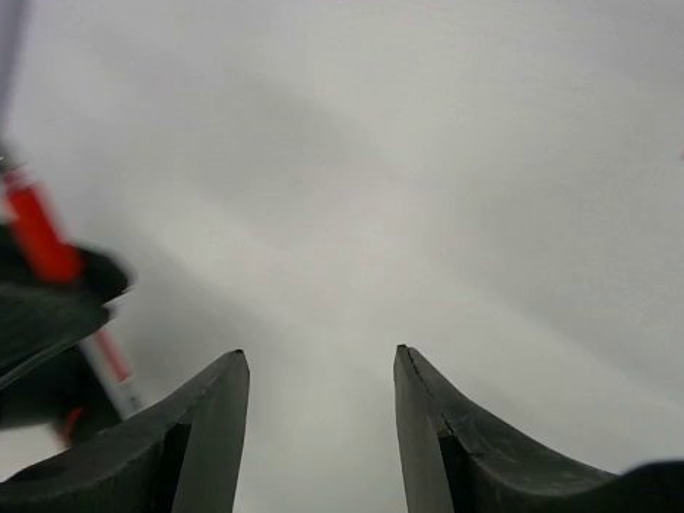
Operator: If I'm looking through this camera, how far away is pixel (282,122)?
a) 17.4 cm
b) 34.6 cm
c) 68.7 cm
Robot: b) 34.6 cm
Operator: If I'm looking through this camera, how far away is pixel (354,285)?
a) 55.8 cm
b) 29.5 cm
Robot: b) 29.5 cm
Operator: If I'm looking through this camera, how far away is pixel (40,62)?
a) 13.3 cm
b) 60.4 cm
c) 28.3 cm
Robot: b) 60.4 cm
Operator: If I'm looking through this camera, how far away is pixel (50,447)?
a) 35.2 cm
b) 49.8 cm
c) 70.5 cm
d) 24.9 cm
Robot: b) 49.8 cm
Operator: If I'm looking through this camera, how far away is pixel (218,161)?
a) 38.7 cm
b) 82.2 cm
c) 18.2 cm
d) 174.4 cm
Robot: a) 38.7 cm
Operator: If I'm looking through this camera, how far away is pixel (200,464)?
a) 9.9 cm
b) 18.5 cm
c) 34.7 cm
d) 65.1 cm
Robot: a) 9.9 cm
